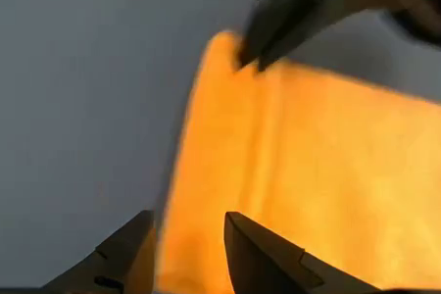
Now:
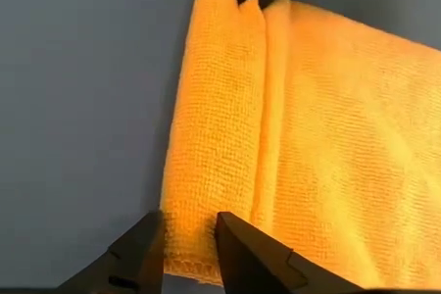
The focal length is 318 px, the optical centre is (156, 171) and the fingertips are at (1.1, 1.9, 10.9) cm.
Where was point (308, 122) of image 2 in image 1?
[296, 166]
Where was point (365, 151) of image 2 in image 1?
[349, 193]
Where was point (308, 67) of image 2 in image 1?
[299, 119]
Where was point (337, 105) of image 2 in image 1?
[324, 151]
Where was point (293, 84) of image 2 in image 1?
[284, 134]
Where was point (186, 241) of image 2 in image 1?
[183, 262]
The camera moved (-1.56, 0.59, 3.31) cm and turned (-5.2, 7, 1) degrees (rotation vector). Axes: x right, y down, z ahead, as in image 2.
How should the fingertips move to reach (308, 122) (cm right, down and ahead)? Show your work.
Match in image 1: (296, 166)
Lens distortion: small
With the camera's turn undone = (296, 166) rotated by (5.2, -7, -1) degrees = (252, 136)
Parallax in x = 252 − 308 = -56 px
Pixels from centre = 252 − 156 = 96 px
Depth = (focal length × move right − pixels from centre × move ahead) ÷ parallax = (318 × (-1.56) − 96 × 3.31) ÷ (-56) = (-496.08 − 317.76) ÷ (-56) = -813.84 ÷ (-56) = 14.5 cm
Right of the camera = (x − centre x) × depth ÷ focal length = (308 − 156) × 14.5 ÷ 318 = 6.9 cm
Down from the camera = (y − centre y) × depth ÷ focal length = (122 − 171) × 14.5 ÷ 318 = -2.2 cm
From the fingertips = (right, down, depth) − fingertips = (6.9, -2.2, 14.5) − (1.1, 1.9, 10.9) = (5.8, -4.1, 3.6) cm
If I closed now, would that point be between the fingertips? no
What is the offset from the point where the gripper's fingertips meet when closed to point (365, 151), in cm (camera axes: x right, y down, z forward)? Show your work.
Match in image 1: (349, 193)
Lens distortion: small
With the camera's turn undone = (349, 193) rotated by (5.2, -7, -1) degrees = (299, 161)
Parallax in x = 299 − 365 = -66 px
Pixels from centre = 299 − 156 = 143 px
Depth = (focal length × move right − pixels from centre × move ahead) ÷ parallax = (318 × (-1.56) − 143 × 3.31) ÷ (-66) = (-496.08 − 473.33) ÷ (-66) = -969.41 ÷ (-66) = 14.7 cm
Right of the camera = (x − centre x) × depth ÷ focal length = (365 − 156) × 14.7 ÷ 318 = 9.7 cm
Down from the camera = (y − centre y) × depth ÷ focal length = (151 − 171) × 14.7 ÷ 318 = -0.9 cm
From the fingertips = (right, down, depth) − fingertips = (9.7, -0.9, 14.7) − (1.1, 1.9, 10.9) = (8.6, -2.8, 3.8) cm
If I closed now, would that point be between the fingertips? no
